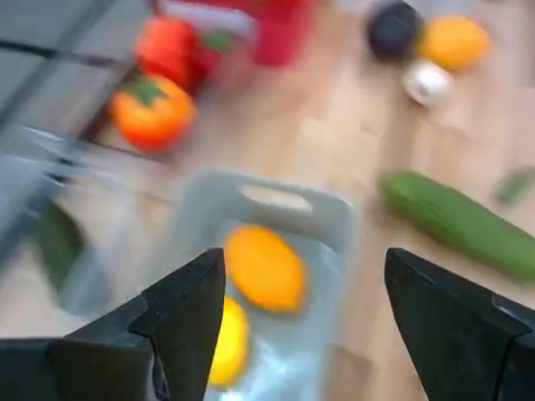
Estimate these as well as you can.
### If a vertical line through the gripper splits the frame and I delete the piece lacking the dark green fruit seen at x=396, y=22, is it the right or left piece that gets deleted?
left

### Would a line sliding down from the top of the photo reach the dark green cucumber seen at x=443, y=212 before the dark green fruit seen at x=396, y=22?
no

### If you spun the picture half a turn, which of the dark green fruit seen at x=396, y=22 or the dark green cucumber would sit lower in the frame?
the dark green fruit

